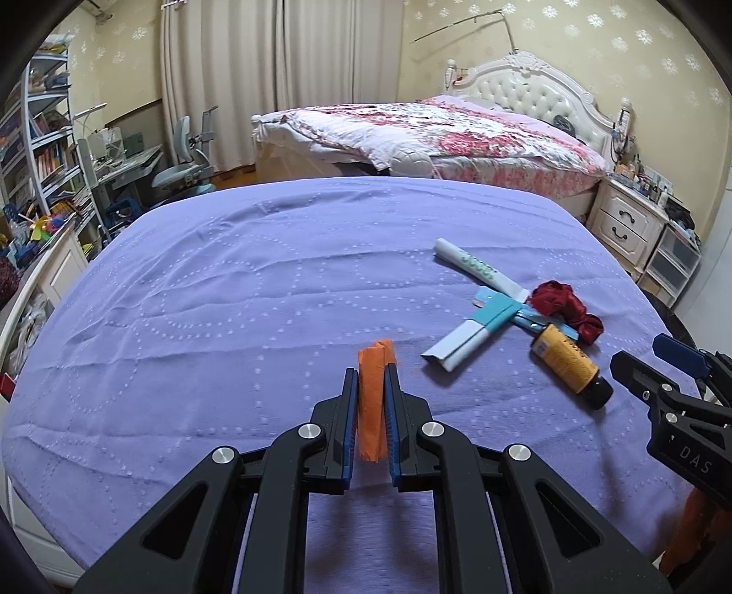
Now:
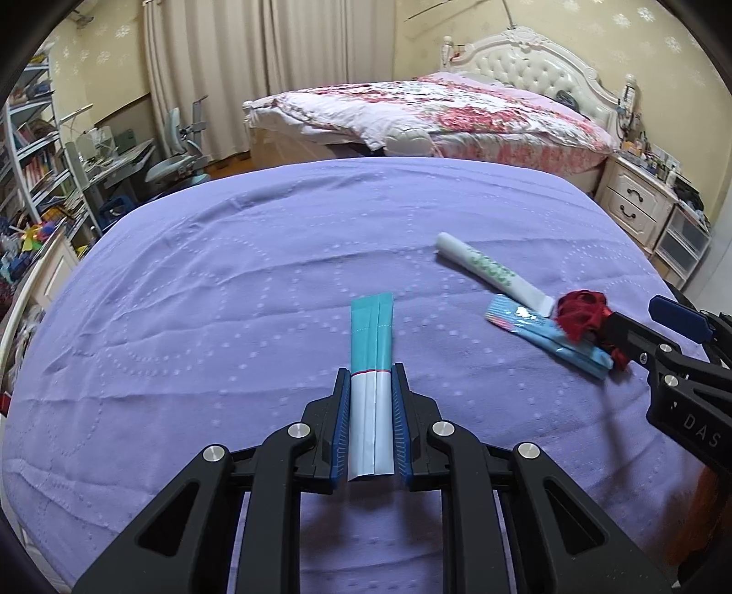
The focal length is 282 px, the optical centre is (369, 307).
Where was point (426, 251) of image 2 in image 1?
[426, 253]
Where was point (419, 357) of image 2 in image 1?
[421, 324]
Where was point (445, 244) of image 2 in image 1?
[441, 247]
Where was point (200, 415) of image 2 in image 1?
[242, 366]
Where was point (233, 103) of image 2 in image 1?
[241, 116]
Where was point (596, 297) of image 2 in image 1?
[563, 287]
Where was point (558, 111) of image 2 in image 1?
[554, 135]
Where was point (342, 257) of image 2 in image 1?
[359, 255]
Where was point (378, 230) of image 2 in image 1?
[387, 236]
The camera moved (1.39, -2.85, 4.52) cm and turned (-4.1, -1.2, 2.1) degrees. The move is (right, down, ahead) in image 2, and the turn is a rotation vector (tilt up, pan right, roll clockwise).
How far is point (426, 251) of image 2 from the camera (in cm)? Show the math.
Same point in image 1: (426, 253)
Lens distortion: small
With the camera's turn undone = (426, 253) rotated by (4.1, 1.2, -2.1) degrees = (431, 229)
Parallax in y = 229 − 251 = -22 px
Pixels from centre = 229 − 307 = -78 px
Depth = (focal length × move down − pixels from centre × move ahead) ÷ parallax = (282 × (-2.85) − (-78) × 4.52) ÷ (-22) = (-803.7 − (-352.56)) ÷ (-22) = -451.14 ÷ (-22) = 20.5 cm
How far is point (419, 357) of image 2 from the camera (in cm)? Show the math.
Same point in image 1: (421, 324)
Lens distortion: small
With the camera's turn undone = (421, 324) rotated by (4.1, 1.2, -2.1) degrees = (427, 302)
Parallax in y = 302 − 357 = -55 px
Pixels from centre = 302 − 307 = -5 px
Depth = (focal length × move down − pixels from centre × move ahead) ÷ parallax = (282 × (-2.85) − (-5) × 4.52) ÷ (-55) = (-803.7 − (-22.6)) ÷ (-55) = -781.1 ÷ (-55) = 14.2 cm
